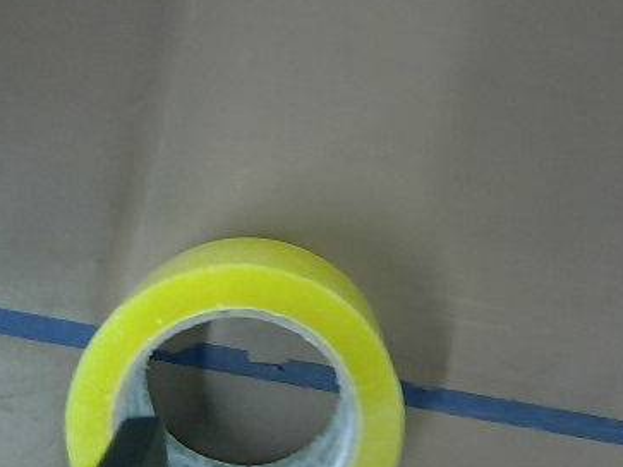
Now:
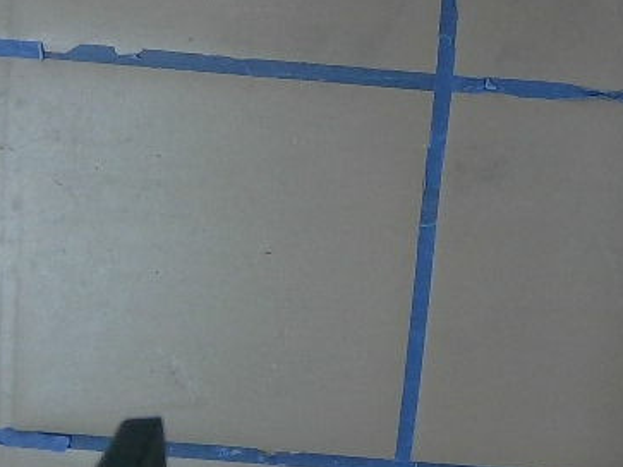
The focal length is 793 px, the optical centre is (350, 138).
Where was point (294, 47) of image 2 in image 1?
[506, 377]
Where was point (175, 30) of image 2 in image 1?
hidden
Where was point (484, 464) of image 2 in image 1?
out of view
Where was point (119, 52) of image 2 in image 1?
[256, 359]
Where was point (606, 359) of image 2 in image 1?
out of view
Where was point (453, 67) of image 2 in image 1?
out of view
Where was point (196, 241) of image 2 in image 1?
out of view
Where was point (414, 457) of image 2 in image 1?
out of view
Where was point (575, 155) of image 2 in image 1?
out of view
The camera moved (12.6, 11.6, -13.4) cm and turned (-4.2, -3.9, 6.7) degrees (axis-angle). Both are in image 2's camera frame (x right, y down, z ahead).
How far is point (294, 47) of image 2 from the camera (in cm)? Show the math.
Same point in image 1: (506, 377)
Lens distortion: small
Corrected for the turn = (506, 377) rotated by (4.2, 3.9, -6.7) degrees = (583, 296)
Shift in x = 583 - 294 = 289 px
Pixels from centre = 583 - 350 = 233 px
Depth = (focal length * move right - pixels from centre * move ahead) / shift = (793 * 12.6 - 233 * (-13.4)) / 289 = (9991.8 - (-3122.2)) / 289 = 13114 / 289 = 45.4 cm
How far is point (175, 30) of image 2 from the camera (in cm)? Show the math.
Same point in image 1: hidden, so can't triangulate
Depth ≈ 45.2 cm
